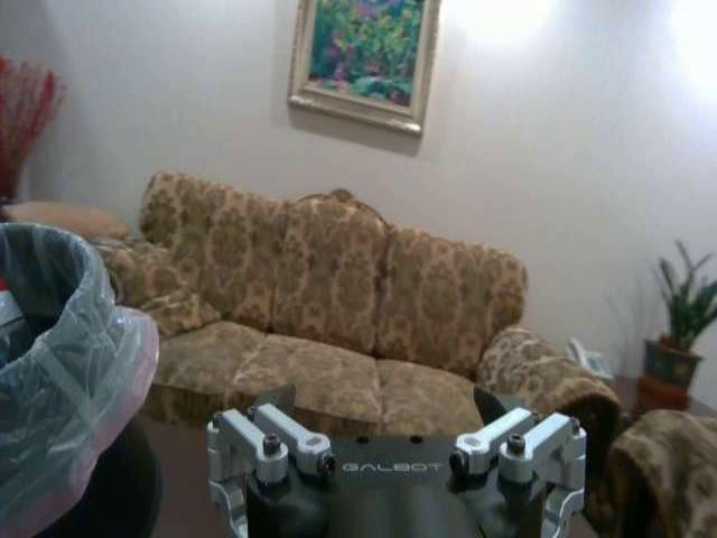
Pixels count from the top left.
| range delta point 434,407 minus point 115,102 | -0.67 m. |
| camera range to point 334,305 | 1.87 m. |
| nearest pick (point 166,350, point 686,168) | Point 166,350. |
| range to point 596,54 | 2.08 m. |
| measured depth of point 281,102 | 2.11 m. |
